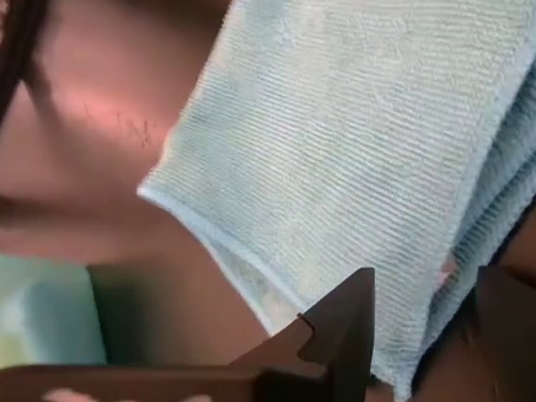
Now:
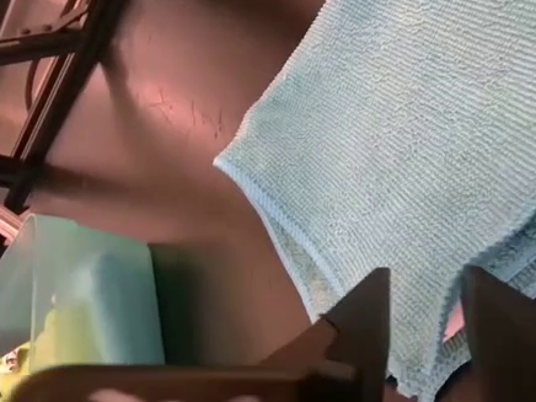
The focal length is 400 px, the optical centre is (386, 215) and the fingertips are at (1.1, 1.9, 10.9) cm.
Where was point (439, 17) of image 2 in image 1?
out of view
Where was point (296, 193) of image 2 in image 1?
[232, 207]
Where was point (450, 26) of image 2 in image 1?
[355, 4]
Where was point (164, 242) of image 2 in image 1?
[103, 263]
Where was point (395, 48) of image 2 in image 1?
[306, 40]
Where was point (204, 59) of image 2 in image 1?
[127, 69]
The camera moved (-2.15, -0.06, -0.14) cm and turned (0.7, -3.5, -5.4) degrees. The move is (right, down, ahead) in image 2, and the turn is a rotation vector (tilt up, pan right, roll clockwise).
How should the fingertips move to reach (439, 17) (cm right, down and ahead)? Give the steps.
In image 1: out of view, so can't triangulate
Depth ≈ 14.6 cm
Right of the camera = (x - centre x) × depth / focal length = (439 - 386) × 14.6 / 400 = 1.9 cm
Down from the camera = (y - centre y) × depth / focal length = (17 - 215) × 14.6 / 400 = -7.2 cm
From the fingertips = (right, down, depth) - fingertips = (1.9, -7.2, 14.6) - (1.1, 1.9, 10.9) = (0.8, -9.1, 3.7) cm
Between the fingers? no
